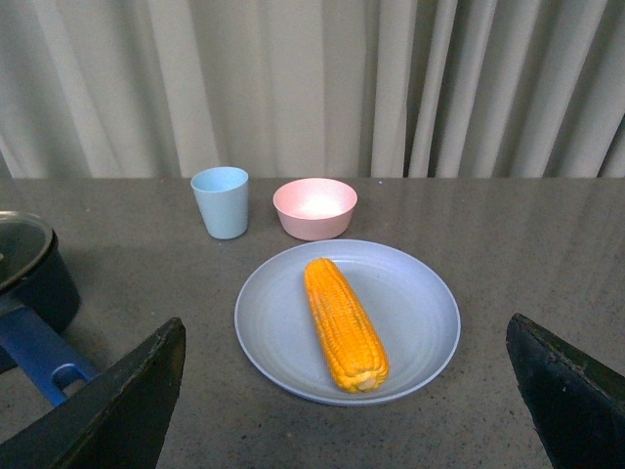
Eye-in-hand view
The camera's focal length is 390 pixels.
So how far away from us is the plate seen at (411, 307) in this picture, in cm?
Around 42.7 cm
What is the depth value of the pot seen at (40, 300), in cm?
Around 37.4 cm
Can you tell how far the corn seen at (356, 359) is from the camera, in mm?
Around 327 mm
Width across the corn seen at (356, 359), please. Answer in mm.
Around 49 mm
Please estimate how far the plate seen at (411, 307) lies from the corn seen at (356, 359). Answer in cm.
Around 12.5 cm
